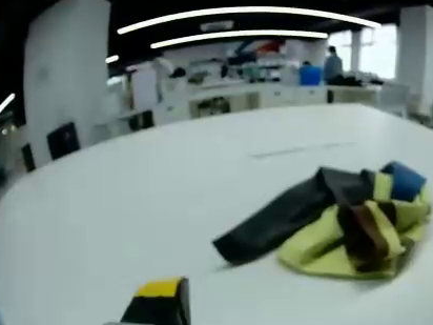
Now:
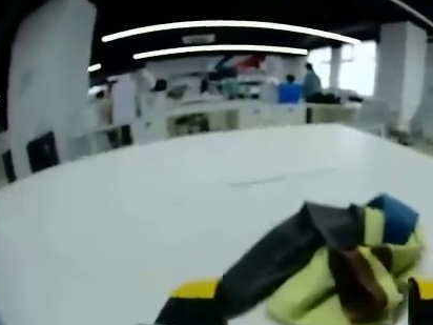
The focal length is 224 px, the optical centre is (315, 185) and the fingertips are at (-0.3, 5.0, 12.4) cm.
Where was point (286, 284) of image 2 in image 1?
[297, 235]
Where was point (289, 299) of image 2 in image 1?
[299, 247]
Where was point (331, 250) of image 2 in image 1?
[341, 206]
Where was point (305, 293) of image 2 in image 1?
[314, 243]
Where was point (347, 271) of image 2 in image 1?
[354, 224]
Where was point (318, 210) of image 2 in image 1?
[332, 174]
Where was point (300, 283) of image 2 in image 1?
[310, 234]
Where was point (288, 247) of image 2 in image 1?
[301, 204]
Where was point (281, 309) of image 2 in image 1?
[291, 256]
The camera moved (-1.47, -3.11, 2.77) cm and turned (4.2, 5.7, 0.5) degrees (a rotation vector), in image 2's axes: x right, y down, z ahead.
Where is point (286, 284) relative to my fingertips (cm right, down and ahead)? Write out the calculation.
In image 1: (297, 235)
Lens distortion: too large to triangulate
Depth by eye ≈ 23.6 cm
Right of the camera ≈ -3.3 cm
Down from the camera ≈ 11.2 cm
From the fingertips = (right, down, depth) - fingertips = (-3.3, 11.2, 23.6) - (-0.3, 5.0, 12.4) = (-3.0, 6.2, 11.2) cm
Between the fingers? no
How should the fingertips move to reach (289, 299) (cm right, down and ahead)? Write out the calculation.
In image 1: (299, 247)
Lens distortion: too large to triangulate
Depth by eye ≈ 21.1 cm
Right of the camera ≈ -2.7 cm
Down from the camera ≈ 11.8 cm
From the fingertips = (right, down, depth) - fingertips = (-2.7, 11.8, 21.1) - (-0.3, 5.0, 12.4) = (-2.4, 6.8, 8.7) cm
Between the fingers? no
